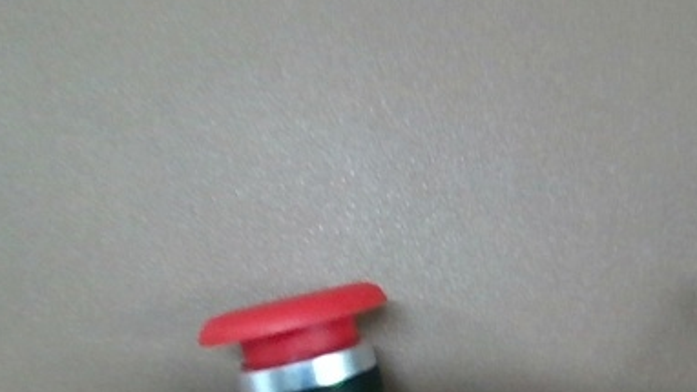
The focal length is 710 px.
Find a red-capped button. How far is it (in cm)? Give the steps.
Pixel: (303, 327)
Edges: (288, 300), (302, 360)
Apparent span = sqrt((302 - 288)^2 + (360 - 300)^2) = 62 px
Real span: about 1.2 cm
Distance from the camera = focal length * real span / apparent span = 710 * 1.2 / 62 = 13.7 cm
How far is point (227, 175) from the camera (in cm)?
16.3
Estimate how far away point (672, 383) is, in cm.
16.4
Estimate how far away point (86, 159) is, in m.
0.163
